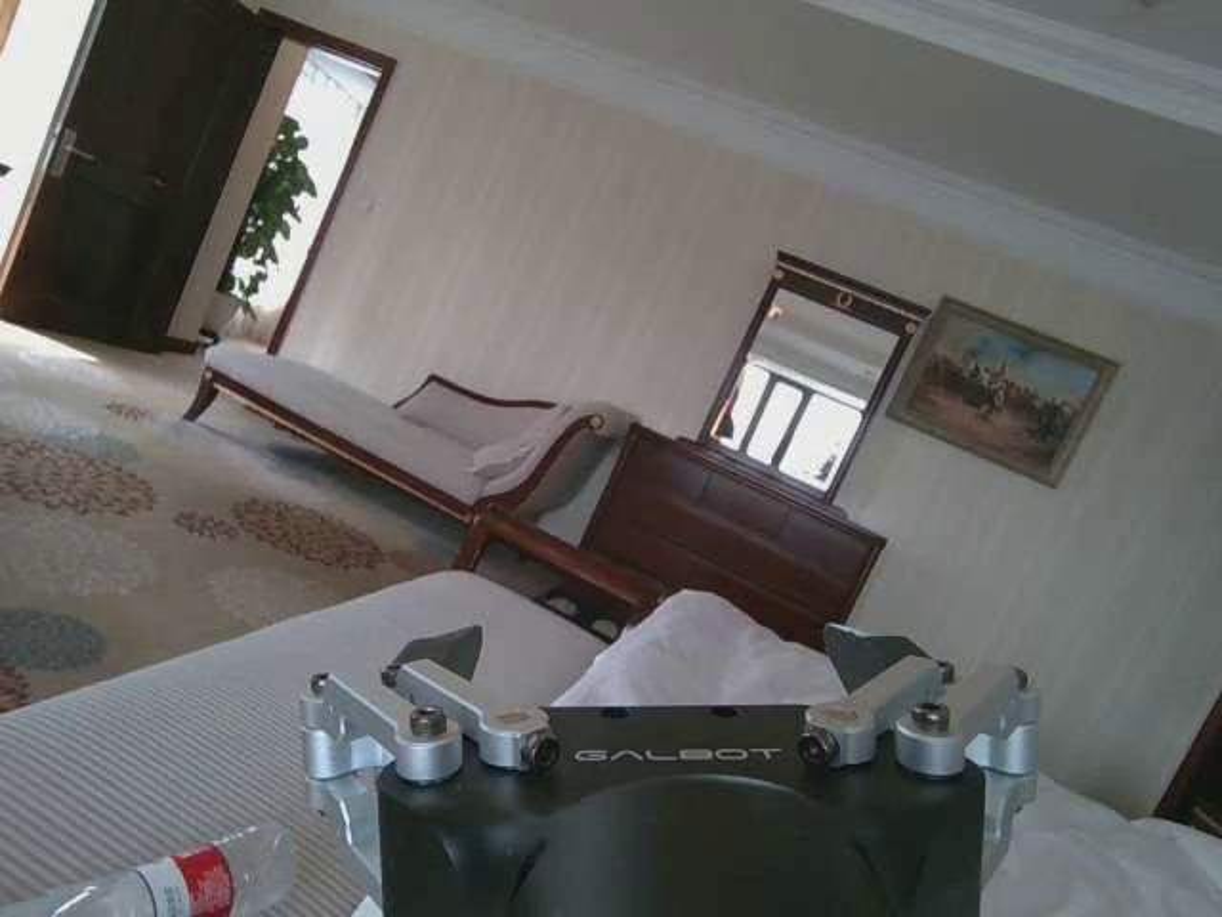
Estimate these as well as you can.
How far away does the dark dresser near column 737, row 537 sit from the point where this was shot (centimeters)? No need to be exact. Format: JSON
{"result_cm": 320}

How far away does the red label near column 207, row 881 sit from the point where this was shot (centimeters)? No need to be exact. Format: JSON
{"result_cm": 55}

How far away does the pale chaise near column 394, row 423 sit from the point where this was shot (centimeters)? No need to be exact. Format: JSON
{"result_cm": 359}

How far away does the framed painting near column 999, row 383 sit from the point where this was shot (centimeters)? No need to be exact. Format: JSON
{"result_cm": 340}

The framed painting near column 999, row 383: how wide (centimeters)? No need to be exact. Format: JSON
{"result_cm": 82}

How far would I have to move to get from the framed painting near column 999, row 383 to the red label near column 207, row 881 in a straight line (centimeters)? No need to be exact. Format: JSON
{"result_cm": 358}

